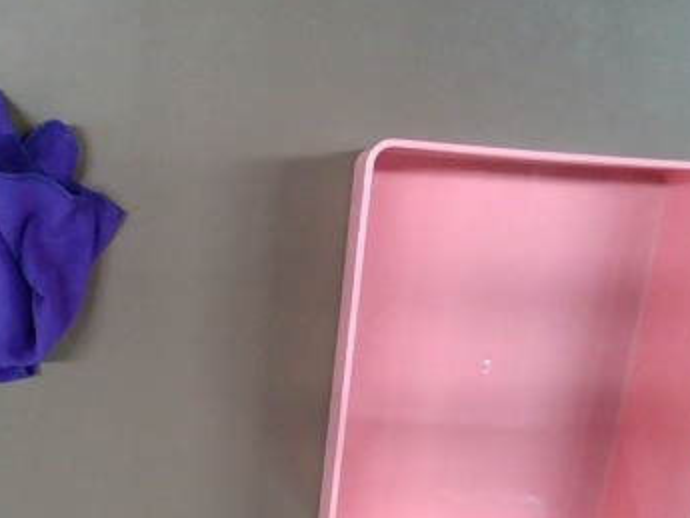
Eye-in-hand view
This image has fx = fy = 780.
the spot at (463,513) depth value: 61 cm
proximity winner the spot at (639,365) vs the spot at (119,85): The spot at (119,85)
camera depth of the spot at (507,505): 61 cm
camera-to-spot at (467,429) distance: 60 cm
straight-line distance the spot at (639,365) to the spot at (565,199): 14 cm
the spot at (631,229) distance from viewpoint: 58 cm
